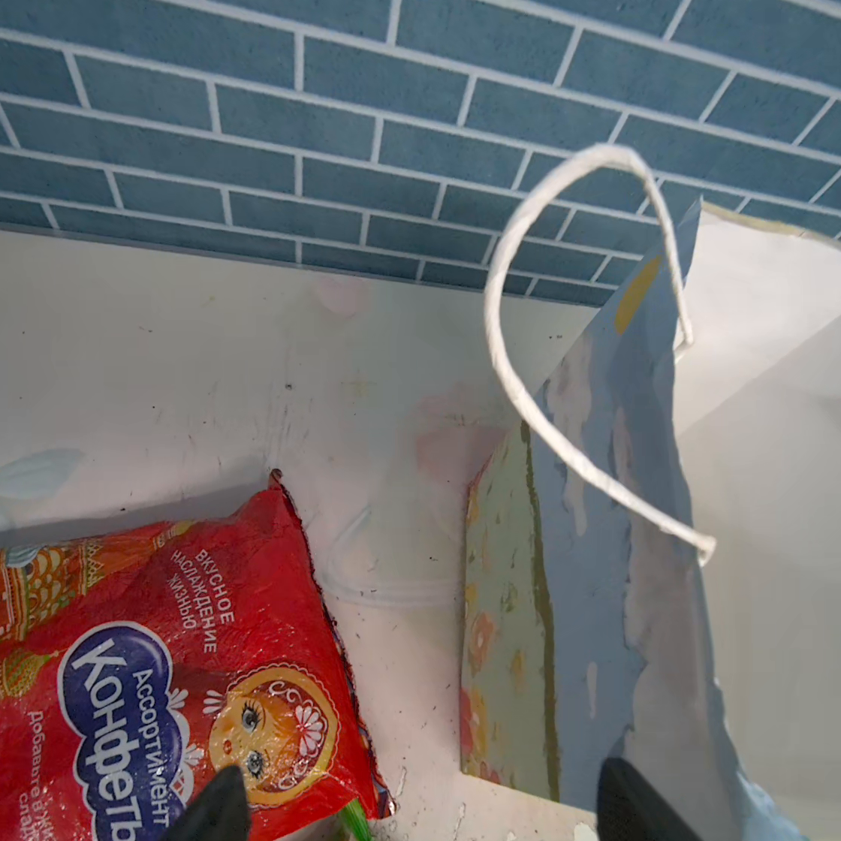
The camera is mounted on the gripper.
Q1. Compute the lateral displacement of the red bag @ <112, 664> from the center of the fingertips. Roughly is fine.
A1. The lateral shift required before the jaws line up with the red bag is 0.17 m to the left.

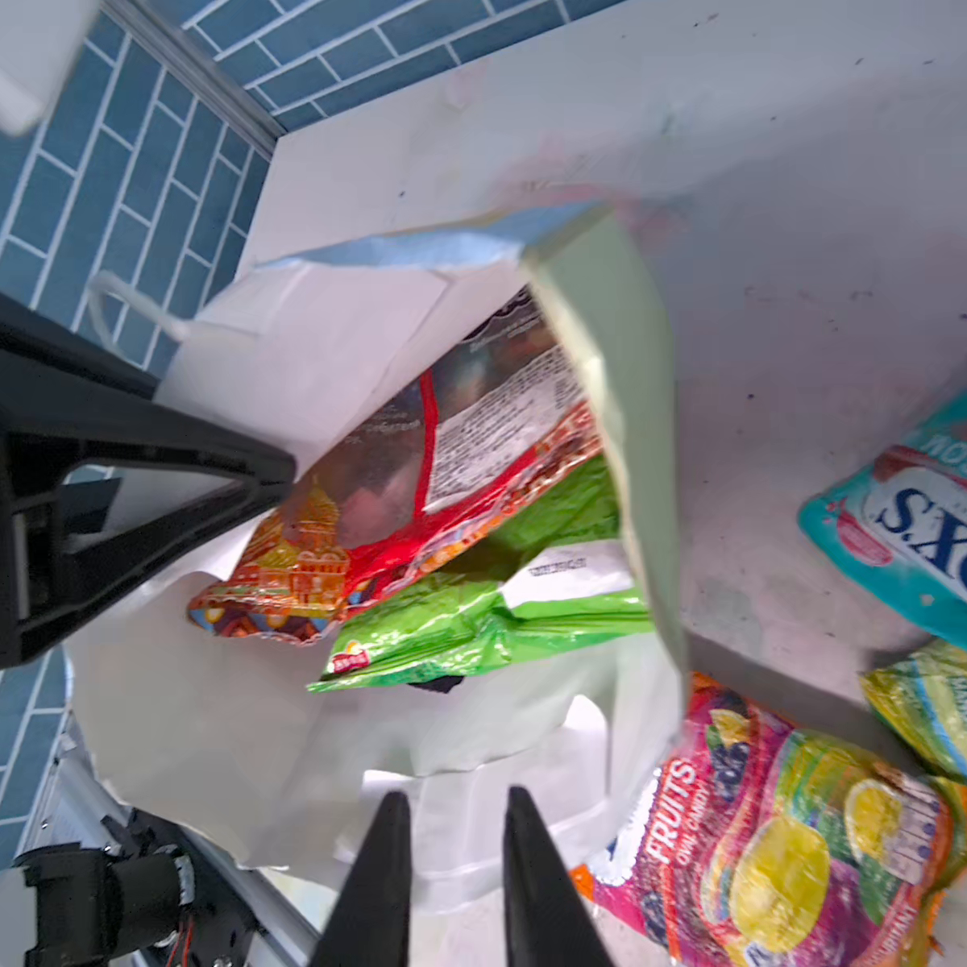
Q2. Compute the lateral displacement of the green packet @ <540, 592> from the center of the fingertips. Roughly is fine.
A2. The lateral shift required before the jaws line up with the green packet @ <540, 592> is 0.03 m to the right.

